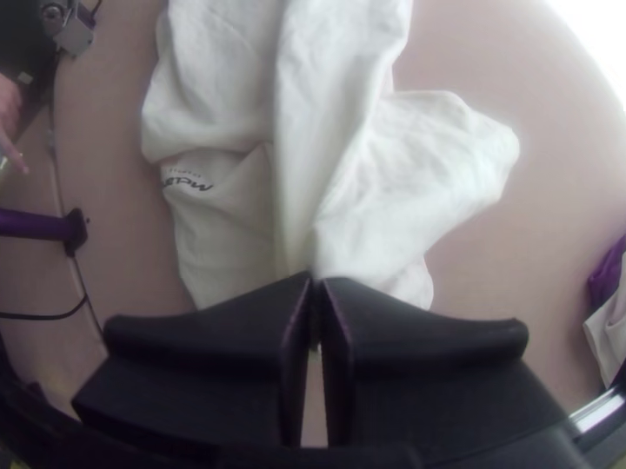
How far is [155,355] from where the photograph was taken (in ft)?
0.13

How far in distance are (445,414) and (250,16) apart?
0.31m

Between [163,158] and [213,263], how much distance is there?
11.1 cm

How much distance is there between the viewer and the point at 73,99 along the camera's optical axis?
30.1 cm

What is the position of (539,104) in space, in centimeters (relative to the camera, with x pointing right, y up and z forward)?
(25.0, 13.4, 23.4)

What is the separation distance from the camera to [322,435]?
24.8 cm

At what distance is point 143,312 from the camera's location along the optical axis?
0.27 m

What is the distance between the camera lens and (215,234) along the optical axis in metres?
0.24

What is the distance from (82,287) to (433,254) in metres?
0.40

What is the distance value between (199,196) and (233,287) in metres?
0.08

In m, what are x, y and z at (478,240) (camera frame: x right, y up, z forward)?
(0.149, -0.009, 0.240)

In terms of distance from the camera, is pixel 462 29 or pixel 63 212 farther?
pixel 63 212

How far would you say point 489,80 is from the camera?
24.2cm

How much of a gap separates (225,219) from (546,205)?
0.31 metres

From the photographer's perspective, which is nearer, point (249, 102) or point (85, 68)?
point (249, 102)

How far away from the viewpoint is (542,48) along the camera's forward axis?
0.23 m

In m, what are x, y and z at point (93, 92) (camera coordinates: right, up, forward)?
(-0.309, 0.185, 0.296)

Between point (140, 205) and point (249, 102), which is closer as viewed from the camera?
point (249, 102)

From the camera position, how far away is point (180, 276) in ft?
0.88

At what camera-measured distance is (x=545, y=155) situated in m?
0.23

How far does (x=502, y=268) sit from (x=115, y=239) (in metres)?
0.40
